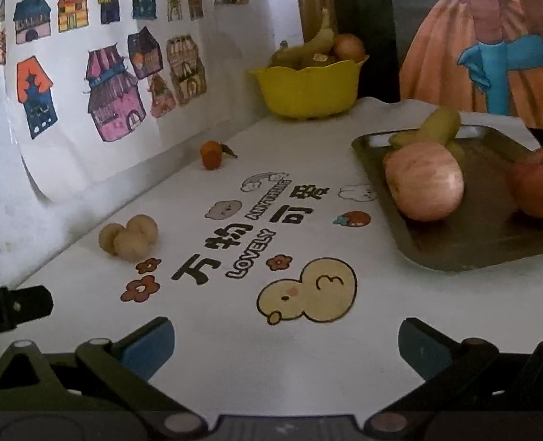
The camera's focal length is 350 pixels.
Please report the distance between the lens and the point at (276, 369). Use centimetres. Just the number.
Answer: 17.1
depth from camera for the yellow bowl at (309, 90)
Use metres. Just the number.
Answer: 0.544
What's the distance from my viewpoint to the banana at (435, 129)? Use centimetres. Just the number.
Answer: 31.4
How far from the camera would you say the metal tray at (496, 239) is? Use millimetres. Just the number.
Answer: 227
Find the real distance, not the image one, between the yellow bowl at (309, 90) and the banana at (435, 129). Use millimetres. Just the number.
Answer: 278
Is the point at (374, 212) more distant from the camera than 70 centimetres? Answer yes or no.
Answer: No.
